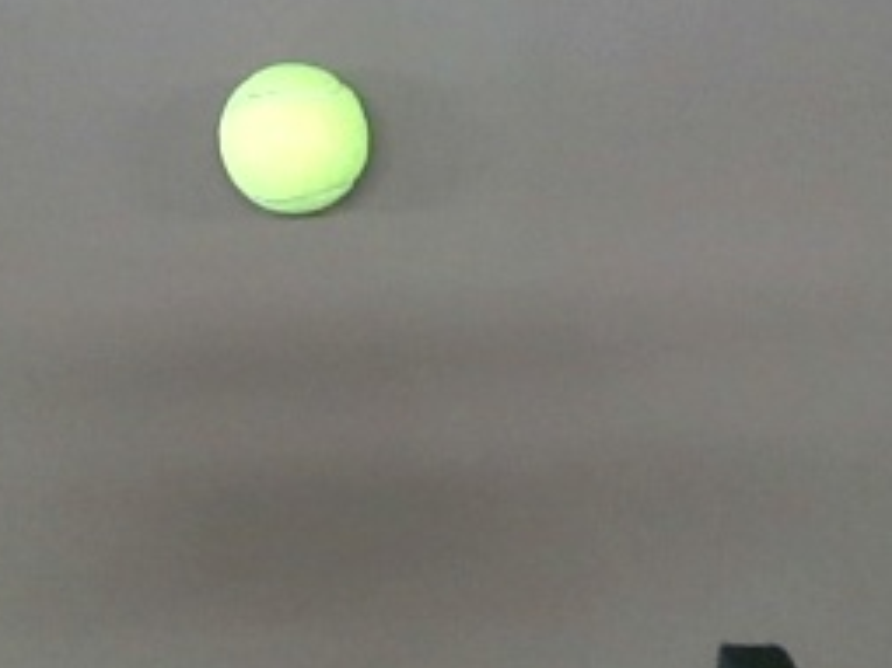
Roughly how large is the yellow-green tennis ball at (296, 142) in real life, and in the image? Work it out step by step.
Real size ≈ 6.6 cm
Endpoints: (239, 85), (345, 192)
Size in pixels = √((345 - 239)² + (192 - 85)²) = 151 px
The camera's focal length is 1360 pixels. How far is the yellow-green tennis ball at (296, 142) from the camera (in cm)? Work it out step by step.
Distance = focal length × real size / size in pixels = 1360 × 6.6 / 151 = 59.4 cm
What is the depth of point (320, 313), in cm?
64.1
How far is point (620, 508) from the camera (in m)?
0.652
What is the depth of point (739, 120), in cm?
62.7
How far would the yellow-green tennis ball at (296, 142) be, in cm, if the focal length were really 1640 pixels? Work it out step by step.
Distance = focal length × real size / size in pixels = 1640 × 6.6 / 151 = 71.7 cm
